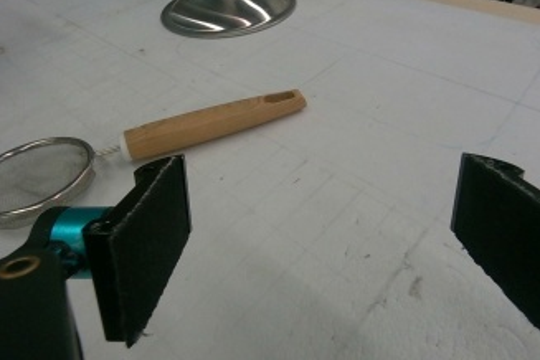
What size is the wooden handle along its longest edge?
4.6 inches

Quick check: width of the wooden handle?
0.8 inches

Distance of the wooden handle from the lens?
8.5 inches

